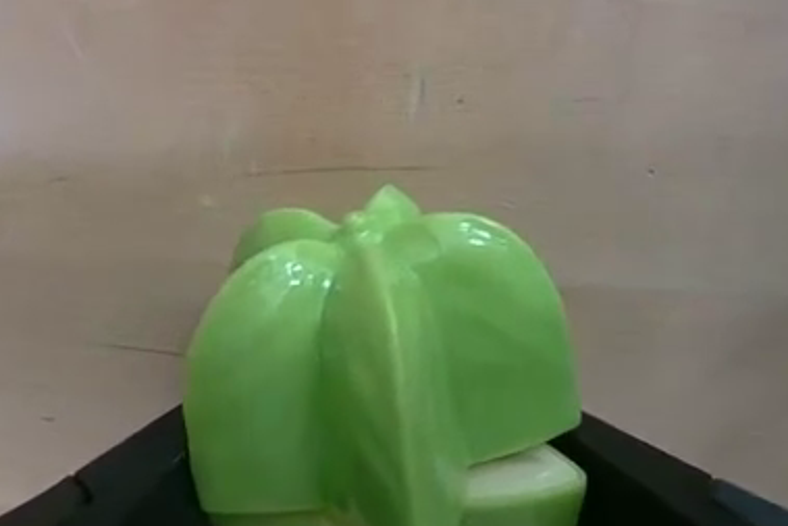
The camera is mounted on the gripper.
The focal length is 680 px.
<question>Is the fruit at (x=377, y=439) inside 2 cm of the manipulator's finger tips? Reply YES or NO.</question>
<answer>NO</answer>
